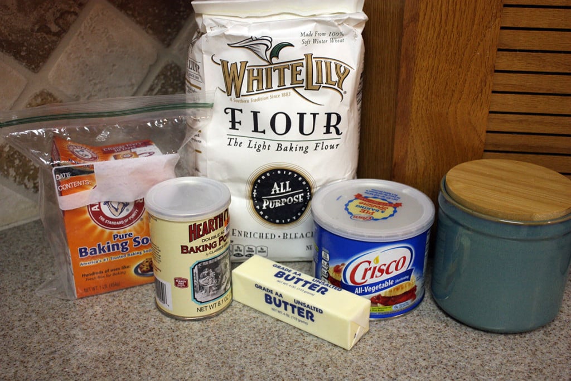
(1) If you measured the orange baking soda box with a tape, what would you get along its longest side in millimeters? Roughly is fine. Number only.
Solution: 124
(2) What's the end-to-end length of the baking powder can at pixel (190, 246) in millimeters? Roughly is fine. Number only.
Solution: 114
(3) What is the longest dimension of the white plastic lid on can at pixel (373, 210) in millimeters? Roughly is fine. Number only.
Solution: 102
